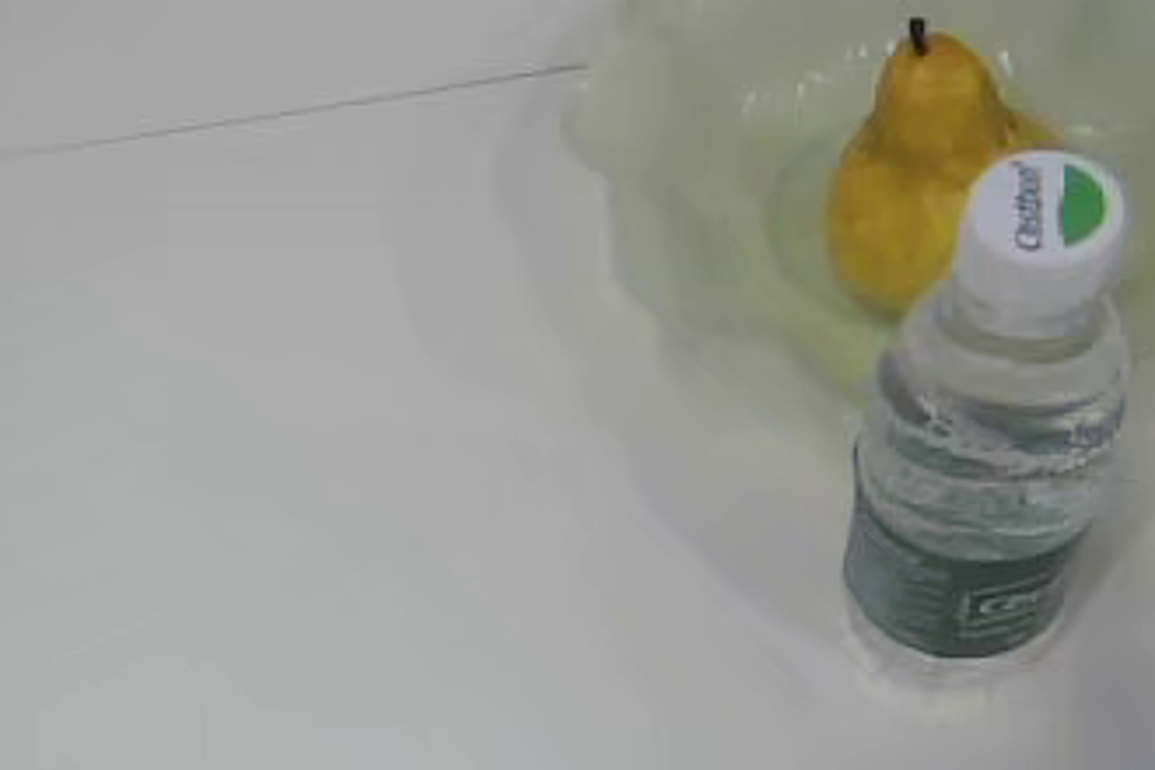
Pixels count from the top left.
The gripper's maximum opening is 3 centimetres. Is the bottle at x=995, y=411 too wide to go between the fingers? Return JSON.
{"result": true}
In the image, should the pear at x=939, y=127 move up or down to reach the bottle at x=995, y=411? Return JSON.
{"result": "down"}
Without touching the camera, which way should the bottle at x=995, y=411 be moved sideways so that it's centred horizontally in the frame? Return JSON.
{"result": "left"}
